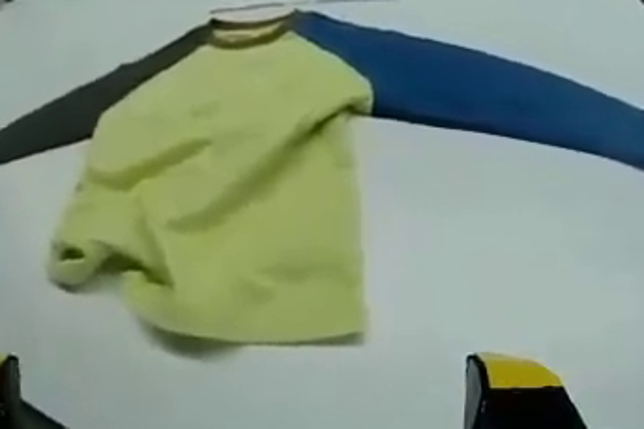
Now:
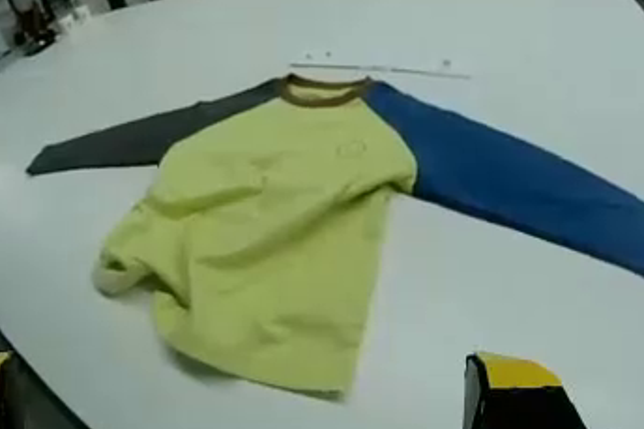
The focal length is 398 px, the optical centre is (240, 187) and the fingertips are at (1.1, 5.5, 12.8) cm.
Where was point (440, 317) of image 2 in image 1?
[435, 233]
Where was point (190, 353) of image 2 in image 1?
[179, 329]
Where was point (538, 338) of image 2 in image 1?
[534, 237]
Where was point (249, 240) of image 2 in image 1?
[213, 194]
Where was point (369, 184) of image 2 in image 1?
[326, 112]
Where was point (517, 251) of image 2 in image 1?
[491, 155]
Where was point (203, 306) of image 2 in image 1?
[182, 275]
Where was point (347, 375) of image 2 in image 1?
[358, 314]
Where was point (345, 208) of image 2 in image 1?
[305, 141]
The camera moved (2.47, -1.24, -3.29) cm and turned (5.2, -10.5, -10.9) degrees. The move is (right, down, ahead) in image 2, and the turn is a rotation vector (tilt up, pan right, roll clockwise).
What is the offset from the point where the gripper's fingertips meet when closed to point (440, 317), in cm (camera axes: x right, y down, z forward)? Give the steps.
In image 1: (435, 233)
Lens distortion: too large to triangulate
Depth by eye ≈ 25.5 cm
Right of the camera ≈ 14.7 cm
Down from the camera ≈ 9.6 cm
From the fingertips = (right, down, depth) − fingertips = (14.7, 9.6, 25.5) − (1.1, 5.5, 12.8) = (13.6, 4.1, 12.7) cm
If I closed now, would that point be between the fingertips? no
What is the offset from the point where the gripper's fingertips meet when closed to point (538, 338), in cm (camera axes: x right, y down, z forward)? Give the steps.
In image 1: (534, 237)
Lens distortion: large, but it mostly cancels out here
Corrected for the turn = (534, 237) rotated by (-5.2, 10.5, 10.9) degrees = (653, 361)
Disparity in x = 653 − 538 = 115 px
Pixels from centre = 653 − 240 = 413 px
Depth = (focal length × move right − pixels from centre × move ahead) ÷ disparity = (398 × 2.47 − 413 × (-3.29)) ÷ 115 = (983.06 − (-1358.77)) ÷ 115 = 2341.83 ÷ 115 = 20.4 cm
Right of the camera ≈ 20.7 cm
Down from the camera ≈ 10.5 cm
From the fingertips = (right, down, depth) − fingertips = (20.7, 10.5, 20.4) − (1.1, 5.5, 12.8) = (19.6, 5.0, 7.6) cm
If I closed now, would that point be between the fingertips? no
